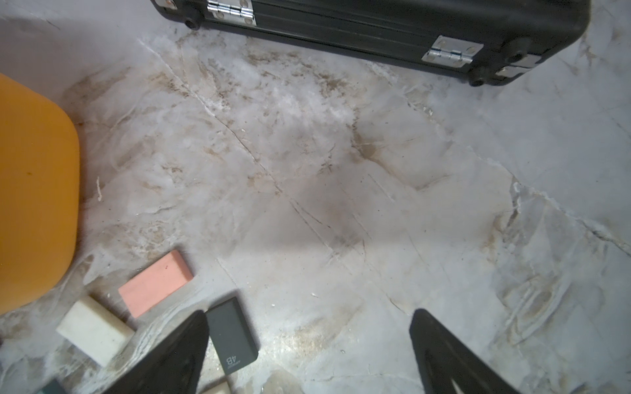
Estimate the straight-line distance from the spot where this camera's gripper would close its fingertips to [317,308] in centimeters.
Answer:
8.7

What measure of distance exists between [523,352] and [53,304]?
37.0cm

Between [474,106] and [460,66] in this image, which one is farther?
[474,106]

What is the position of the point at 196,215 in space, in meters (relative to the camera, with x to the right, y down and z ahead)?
(-0.090, 0.015, 0.176)

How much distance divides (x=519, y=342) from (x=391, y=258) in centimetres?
12.3

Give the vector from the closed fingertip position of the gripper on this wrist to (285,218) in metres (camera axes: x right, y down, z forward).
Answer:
(-0.021, -0.034, 0.084)

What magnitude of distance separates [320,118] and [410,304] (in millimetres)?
161

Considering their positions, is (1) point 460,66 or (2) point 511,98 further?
(2) point 511,98

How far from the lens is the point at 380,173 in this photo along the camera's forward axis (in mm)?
185

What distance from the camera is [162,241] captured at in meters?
0.173

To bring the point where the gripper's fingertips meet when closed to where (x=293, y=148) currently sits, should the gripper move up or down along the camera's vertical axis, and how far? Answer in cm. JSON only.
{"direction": "up", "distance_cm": 8.7}

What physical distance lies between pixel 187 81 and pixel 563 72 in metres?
0.329

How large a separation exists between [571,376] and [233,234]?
29.6cm

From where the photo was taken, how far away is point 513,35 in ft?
0.467

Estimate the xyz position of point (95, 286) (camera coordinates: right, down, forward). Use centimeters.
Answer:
(-16.4, 6.5, 16.9)

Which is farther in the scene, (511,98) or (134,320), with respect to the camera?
(511,98)

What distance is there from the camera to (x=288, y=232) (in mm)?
178

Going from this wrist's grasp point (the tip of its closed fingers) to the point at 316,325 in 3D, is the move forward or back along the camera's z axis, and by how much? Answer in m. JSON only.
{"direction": "forward", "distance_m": 0.079}

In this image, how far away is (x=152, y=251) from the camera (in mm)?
173

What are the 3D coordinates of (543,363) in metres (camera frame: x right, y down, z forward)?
(0.190, 0.128, 0.181)

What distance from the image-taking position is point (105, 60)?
180 mm

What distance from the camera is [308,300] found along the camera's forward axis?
17.6 cm

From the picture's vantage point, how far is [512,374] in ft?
0.588

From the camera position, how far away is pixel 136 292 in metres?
0.161

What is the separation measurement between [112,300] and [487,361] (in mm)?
298
